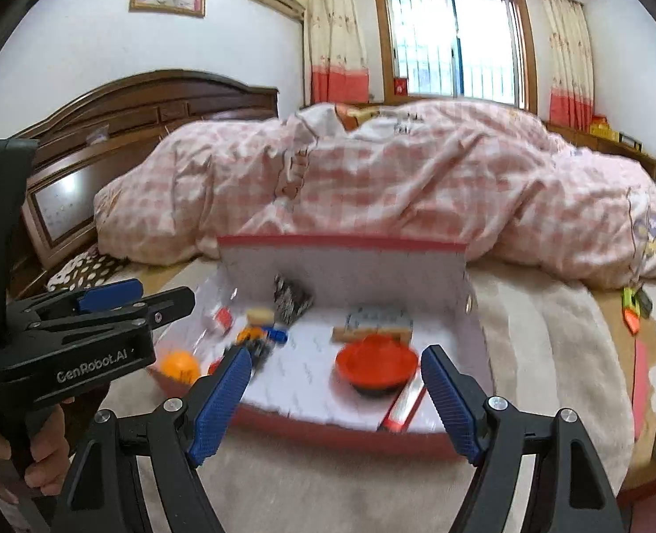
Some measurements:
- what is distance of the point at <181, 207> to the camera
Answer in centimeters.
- 42.1 cm.
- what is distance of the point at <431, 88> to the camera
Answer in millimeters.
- 2259 mm.
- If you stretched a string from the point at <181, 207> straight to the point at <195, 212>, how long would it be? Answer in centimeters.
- 3.0 cm.
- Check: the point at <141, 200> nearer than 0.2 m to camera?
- No.
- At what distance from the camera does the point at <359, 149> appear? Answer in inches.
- 14.0 in.
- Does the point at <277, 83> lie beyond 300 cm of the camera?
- No.
